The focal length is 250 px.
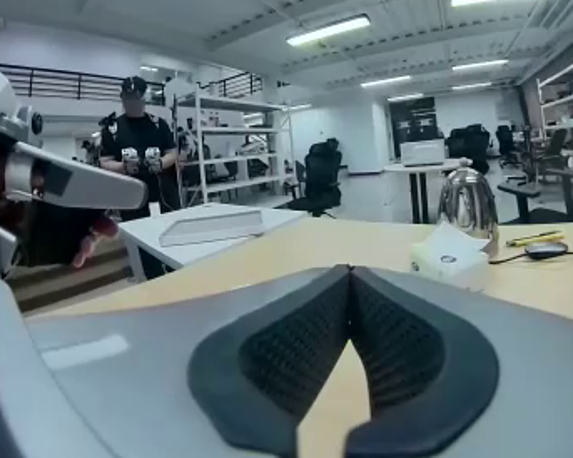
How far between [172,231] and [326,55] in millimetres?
4420

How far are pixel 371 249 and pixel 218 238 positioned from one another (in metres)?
0.525

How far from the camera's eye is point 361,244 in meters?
0.730

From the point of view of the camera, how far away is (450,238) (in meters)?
0.446

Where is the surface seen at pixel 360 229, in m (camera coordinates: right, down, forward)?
(0.245, 0.010, 0.853)

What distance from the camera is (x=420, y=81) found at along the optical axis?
13.017ft

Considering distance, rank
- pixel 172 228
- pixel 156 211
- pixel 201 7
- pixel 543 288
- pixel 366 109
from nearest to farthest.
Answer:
pixel 543 288
pixel 172 228
pixel 156 211
pixel 201 7
pixel 366 109

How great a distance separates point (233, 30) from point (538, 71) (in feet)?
18.143

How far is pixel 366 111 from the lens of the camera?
188.16 inches

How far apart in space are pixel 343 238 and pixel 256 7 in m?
3.104

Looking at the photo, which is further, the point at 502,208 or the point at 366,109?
the point at 366,109

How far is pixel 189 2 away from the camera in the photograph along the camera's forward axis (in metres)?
2.153

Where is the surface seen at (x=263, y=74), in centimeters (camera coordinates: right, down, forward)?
(-57.7, -286.0, 429.1)

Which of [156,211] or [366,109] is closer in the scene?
[156,211]

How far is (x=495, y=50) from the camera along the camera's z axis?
2.834 metres

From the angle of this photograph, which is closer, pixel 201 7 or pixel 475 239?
pixel 475 239

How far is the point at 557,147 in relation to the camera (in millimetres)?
1960

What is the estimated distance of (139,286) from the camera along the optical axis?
66.5 centimetres

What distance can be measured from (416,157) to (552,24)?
3.097m

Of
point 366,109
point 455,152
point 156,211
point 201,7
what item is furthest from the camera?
point 366,109

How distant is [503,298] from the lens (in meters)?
0.355

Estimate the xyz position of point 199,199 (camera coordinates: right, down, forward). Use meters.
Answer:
(-1.234, -0.371, 3.681)

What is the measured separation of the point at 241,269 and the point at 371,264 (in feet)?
1.098
